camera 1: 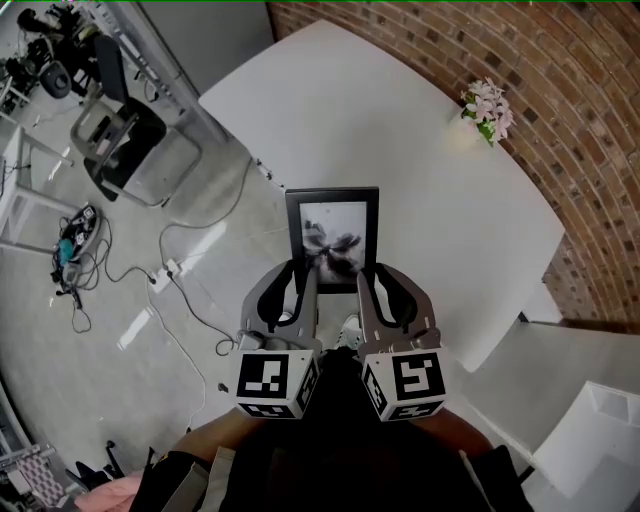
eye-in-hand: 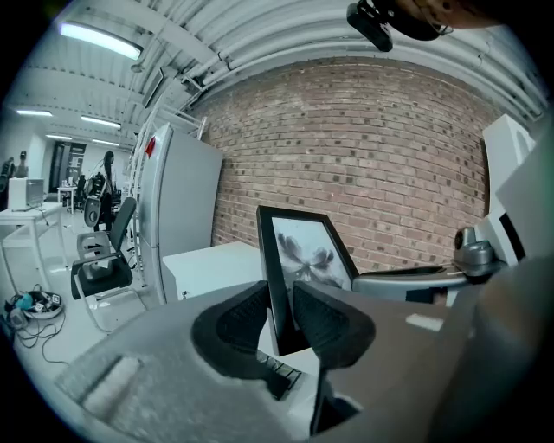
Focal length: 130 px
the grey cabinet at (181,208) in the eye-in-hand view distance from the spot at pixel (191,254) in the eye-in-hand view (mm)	407
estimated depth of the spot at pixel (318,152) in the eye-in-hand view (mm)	770
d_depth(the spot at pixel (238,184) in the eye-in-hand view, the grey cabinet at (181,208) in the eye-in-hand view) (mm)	234
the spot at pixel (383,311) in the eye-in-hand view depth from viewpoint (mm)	44
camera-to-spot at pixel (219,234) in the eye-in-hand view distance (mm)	1188
